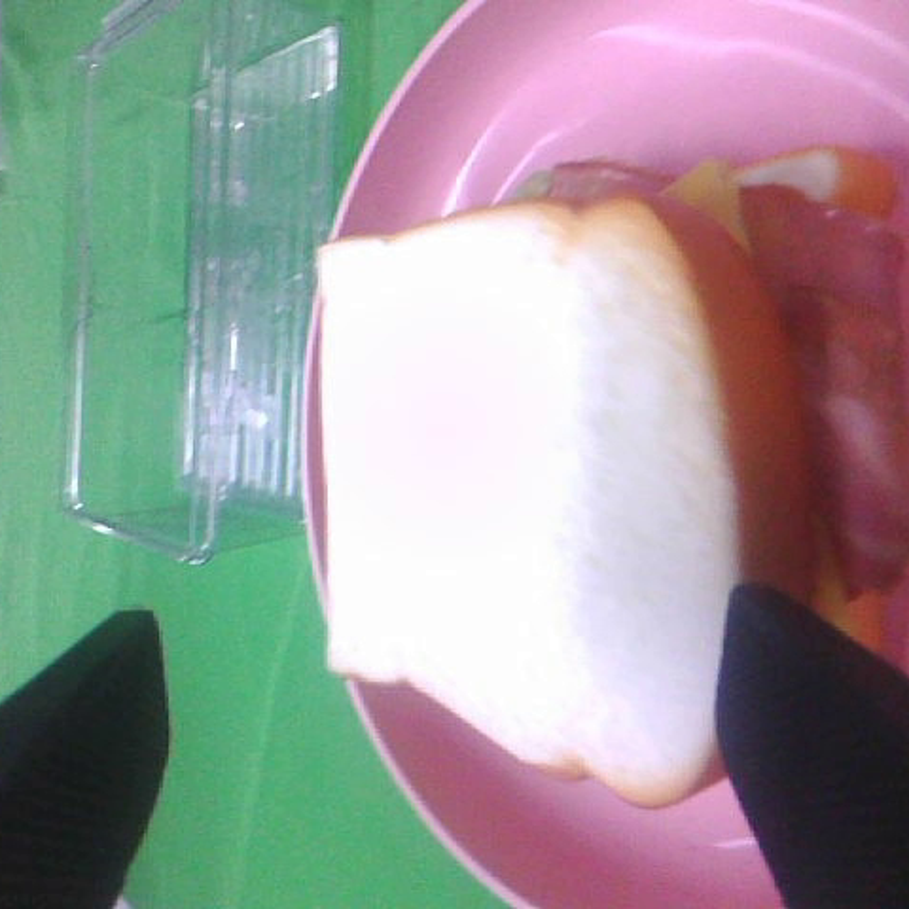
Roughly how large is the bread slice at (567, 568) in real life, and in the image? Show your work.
Actual size: about 9.7 cm
Endpoints: (557, 202), (573, 772)
Size in the image = sqrt((573 - 557)^2 + (772 - 202)^2) = 570 px
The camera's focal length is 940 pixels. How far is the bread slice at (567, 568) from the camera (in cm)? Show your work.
Depth = focal length * actual size / size in the image = 940 * 9.7 / 570 = 16.0 cm
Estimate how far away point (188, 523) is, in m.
0.359
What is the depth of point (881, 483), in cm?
14.4
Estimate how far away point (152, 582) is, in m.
0.436
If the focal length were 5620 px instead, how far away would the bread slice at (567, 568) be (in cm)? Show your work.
Depth = focal length * actual size / size in the image = 5620 * 9.7 / 570 = 95.6 cm
